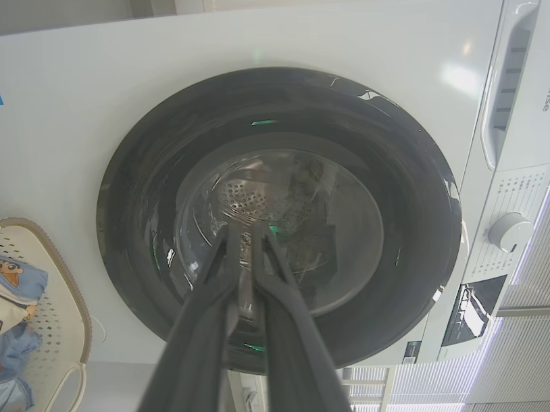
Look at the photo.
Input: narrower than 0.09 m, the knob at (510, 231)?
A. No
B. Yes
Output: B
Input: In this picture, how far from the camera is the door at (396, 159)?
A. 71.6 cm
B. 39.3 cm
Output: B
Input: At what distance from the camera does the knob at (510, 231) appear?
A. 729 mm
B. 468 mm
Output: B
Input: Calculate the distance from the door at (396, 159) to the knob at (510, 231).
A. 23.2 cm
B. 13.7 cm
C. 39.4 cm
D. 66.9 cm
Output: A
